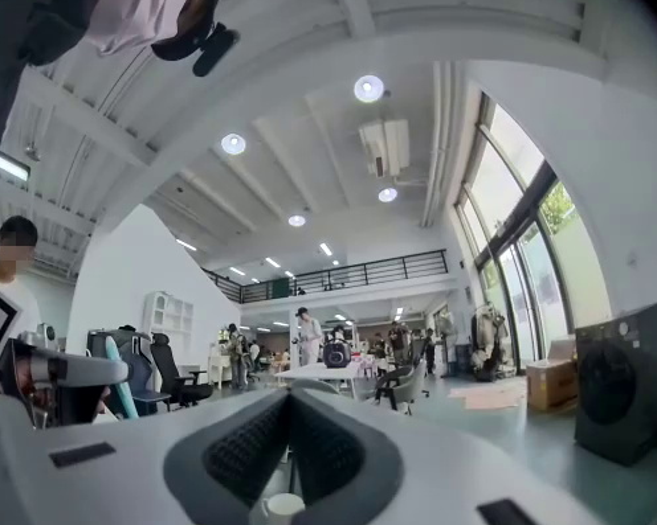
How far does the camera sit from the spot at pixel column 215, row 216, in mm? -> 6713 mm
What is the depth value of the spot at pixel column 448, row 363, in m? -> 4.914 m
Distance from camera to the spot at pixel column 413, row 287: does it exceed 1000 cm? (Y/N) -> N
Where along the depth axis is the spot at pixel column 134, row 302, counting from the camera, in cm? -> 241.6 cm
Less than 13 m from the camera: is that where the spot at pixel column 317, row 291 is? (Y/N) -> Y
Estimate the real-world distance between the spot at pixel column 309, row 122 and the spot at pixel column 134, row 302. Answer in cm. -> 557.5 cm
